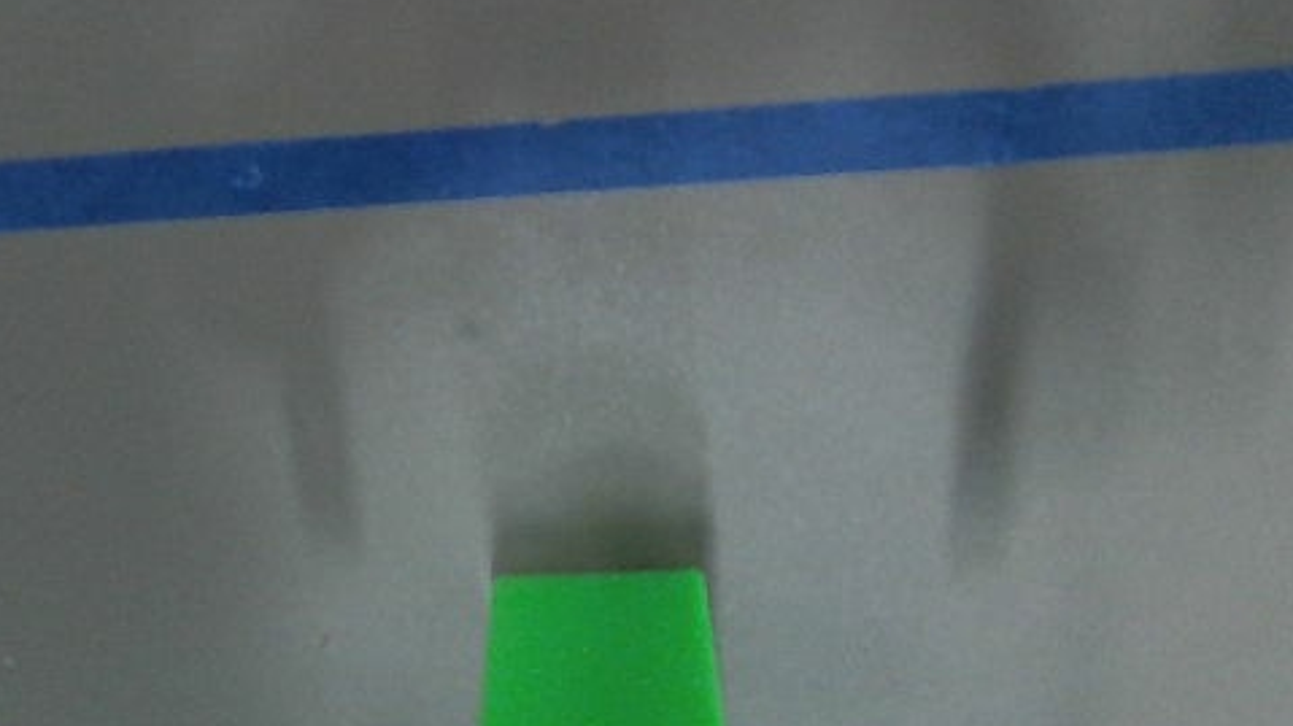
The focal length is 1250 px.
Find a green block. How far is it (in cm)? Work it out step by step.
Position in the image: (595, 694)
Edges: (481, 704), (722, 704)
Apparent size = 722 − 481 = 241 px
True size ≈ 3.1 cm
Depth = focal length × true size / apparent size = 1250 × 3.1 / 241 = 16.1 cm
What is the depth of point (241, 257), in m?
0.167
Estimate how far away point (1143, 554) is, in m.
0.184
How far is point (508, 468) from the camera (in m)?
0.180
